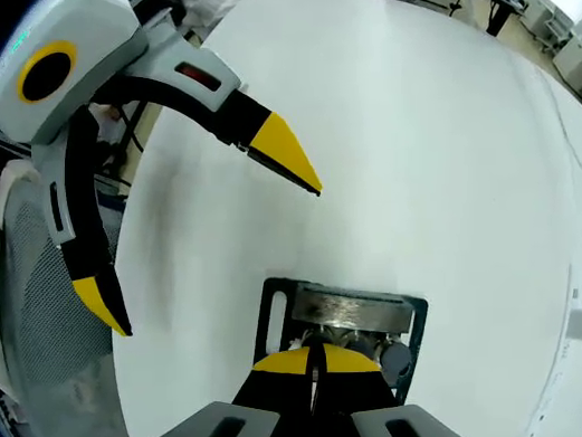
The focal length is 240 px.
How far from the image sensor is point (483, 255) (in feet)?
0.549

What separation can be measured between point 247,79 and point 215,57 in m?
0.169

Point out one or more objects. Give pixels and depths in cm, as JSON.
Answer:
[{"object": "dark grey vise", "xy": [344, 306], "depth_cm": 13.7}]

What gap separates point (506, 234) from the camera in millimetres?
167

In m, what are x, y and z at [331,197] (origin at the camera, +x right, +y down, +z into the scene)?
(0.034, -0.018, 0.196)

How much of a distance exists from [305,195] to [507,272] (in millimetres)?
219

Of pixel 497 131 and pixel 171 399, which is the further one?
pixel 497 131

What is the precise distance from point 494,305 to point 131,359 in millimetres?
387

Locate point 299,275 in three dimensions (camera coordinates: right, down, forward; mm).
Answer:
(7, 45, 185)

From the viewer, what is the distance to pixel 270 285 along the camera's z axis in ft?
0.595

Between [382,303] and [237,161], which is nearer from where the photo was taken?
[382,303]

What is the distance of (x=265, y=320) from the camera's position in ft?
0.581

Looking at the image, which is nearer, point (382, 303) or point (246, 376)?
point (382, 303)

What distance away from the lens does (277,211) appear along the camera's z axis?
0.654ft

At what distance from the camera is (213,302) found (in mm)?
189

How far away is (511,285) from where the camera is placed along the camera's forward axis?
0.509 ft

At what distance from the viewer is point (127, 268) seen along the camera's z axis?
0.683 ft

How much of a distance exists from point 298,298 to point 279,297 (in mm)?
45
